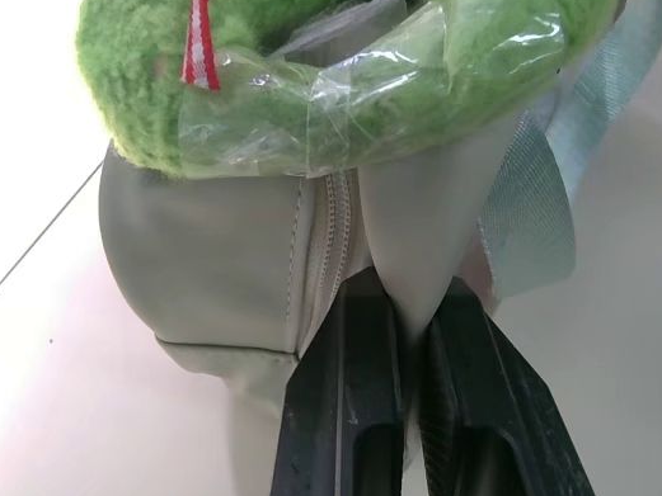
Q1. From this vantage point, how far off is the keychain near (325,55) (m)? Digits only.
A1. 0.075

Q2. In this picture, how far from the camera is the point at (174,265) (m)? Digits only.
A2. 0.115

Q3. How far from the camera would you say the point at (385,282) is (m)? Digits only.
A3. 0.076

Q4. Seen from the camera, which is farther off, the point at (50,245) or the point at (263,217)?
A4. point at (50,245)

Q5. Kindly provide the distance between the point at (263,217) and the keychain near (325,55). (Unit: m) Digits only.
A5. 0.035

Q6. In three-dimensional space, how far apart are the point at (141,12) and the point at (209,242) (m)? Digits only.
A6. 0.049

